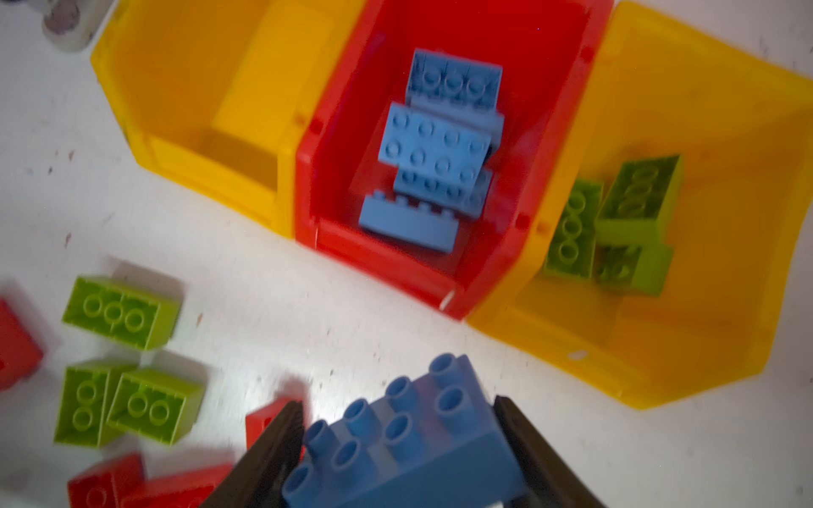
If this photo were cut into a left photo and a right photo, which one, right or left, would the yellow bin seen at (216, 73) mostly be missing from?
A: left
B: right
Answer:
B: right
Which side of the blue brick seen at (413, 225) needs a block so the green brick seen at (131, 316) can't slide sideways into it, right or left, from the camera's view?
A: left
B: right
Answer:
A: left
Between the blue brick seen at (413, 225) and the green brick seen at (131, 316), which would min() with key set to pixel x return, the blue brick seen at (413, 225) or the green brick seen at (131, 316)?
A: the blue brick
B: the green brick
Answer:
B: the green brick
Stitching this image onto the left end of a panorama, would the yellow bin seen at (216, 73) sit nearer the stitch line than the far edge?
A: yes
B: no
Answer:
B: no
